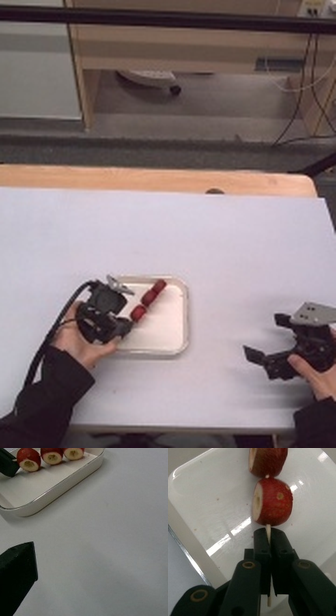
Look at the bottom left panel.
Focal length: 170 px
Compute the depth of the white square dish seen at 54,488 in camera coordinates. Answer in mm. About 186 millimetres
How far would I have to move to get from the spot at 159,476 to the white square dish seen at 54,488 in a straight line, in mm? About 116 millimetres
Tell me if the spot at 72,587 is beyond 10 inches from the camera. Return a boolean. False
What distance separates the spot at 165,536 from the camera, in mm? About 132 millimetres
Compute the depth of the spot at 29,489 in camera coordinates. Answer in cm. About 23 centimetres
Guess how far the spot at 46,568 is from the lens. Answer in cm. About 14 centimetres
